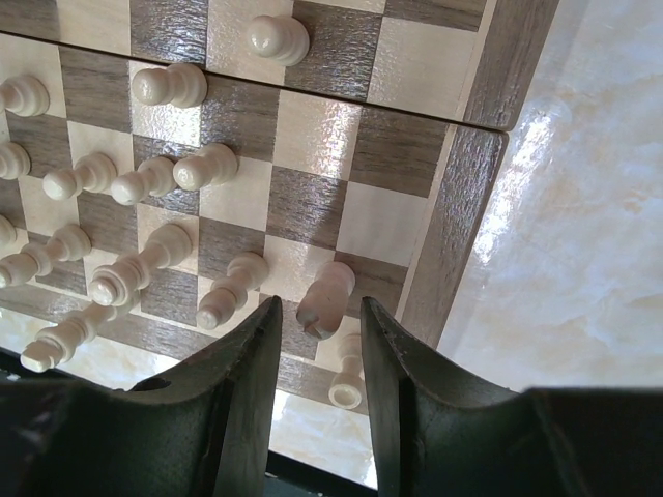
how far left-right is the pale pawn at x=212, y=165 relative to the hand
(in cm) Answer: 3.9 centimeters to the left
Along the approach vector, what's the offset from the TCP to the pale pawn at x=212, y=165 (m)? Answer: approximately 0.038 meters
